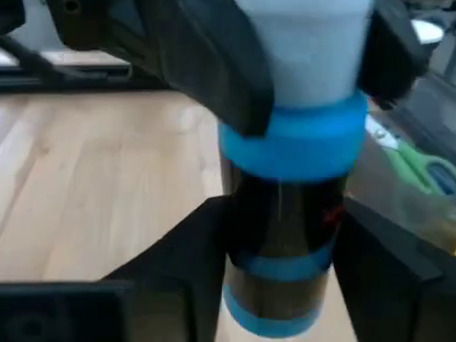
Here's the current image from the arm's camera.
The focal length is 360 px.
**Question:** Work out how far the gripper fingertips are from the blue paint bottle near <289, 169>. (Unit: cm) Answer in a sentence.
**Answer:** I estimate 4.2 cm.

